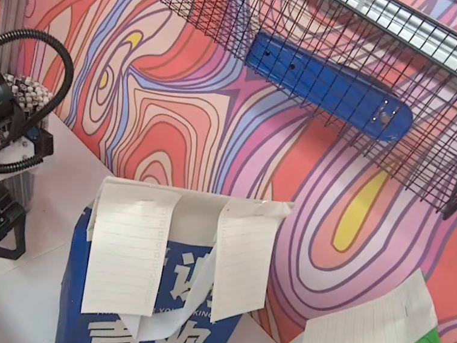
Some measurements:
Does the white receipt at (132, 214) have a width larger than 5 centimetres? yes
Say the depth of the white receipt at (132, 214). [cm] Approximately 37.3 centimetres.
